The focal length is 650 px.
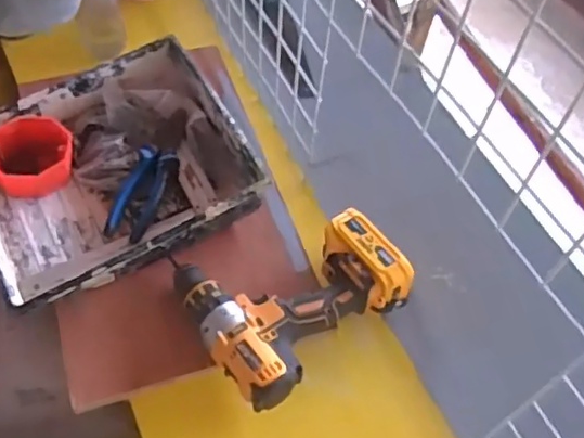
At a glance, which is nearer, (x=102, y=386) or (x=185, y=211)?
(x=102, y=386)

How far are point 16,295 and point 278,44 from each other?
430mm

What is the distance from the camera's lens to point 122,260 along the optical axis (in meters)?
0.711

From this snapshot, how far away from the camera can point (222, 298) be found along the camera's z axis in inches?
27.86

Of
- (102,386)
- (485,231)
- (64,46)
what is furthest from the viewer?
(64,46)

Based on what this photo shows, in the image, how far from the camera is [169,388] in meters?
0.702

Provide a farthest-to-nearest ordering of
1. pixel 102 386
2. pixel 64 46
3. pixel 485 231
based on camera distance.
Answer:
pixel 64 46, pixel 485 231, pixel 102 386

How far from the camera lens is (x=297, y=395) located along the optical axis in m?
0.735

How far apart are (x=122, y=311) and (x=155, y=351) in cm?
6.4

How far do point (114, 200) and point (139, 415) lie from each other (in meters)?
0.264

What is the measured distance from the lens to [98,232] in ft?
2.531

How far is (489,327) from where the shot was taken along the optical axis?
774 mm

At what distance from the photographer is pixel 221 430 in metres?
0.694

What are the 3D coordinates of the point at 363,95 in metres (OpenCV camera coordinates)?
(0.089, -0.155, 0.817)

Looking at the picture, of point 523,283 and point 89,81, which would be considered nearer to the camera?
point 523,283

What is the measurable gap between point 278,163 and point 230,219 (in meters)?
0.165

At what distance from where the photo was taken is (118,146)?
0.819m

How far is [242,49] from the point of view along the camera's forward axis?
3.120 ft

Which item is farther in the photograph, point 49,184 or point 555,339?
point 49,184

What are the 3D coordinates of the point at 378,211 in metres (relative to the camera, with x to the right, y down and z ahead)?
(0.112, -0.009, 0.852)

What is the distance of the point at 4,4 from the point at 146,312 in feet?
1.954

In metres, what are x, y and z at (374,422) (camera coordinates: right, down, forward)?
(0.090, 0.224, 0.726)

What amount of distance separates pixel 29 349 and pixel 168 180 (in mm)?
264
